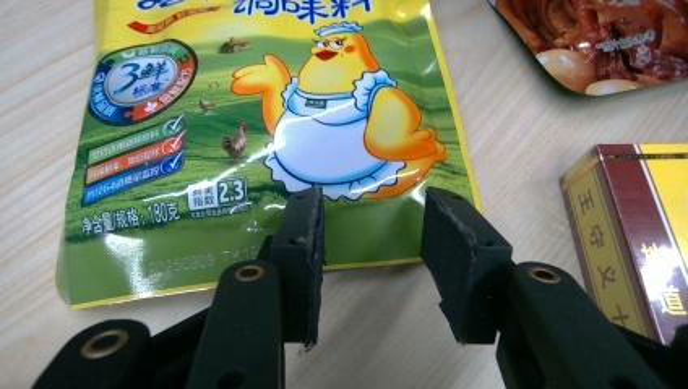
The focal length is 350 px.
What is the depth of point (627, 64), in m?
0.138
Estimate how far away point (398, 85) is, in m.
0.116
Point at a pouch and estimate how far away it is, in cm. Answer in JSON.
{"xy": [268, 138], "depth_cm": 11.1}
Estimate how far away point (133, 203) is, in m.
0.109
